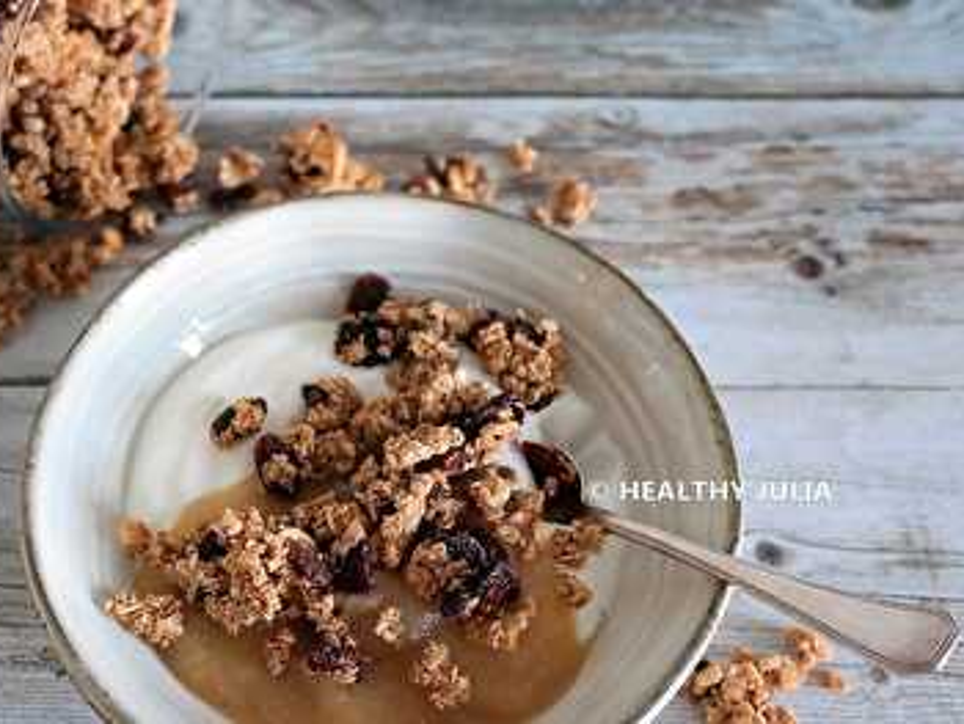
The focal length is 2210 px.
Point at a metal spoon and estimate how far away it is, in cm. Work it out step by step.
Location: (786, 593)
Opposite edges: (521, 444), (946, 659)
Size in pixels = √((946 - 521)² + (659 - 444)²) = 476 px
True size ≈ 10.8 cm
Distance from the camera = focal length · true size / size in pixels = 2210 · 10.8 / 476 = 50.1 cm
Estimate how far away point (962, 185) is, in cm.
64.8
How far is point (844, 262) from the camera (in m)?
0.63
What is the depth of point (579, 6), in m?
0.69
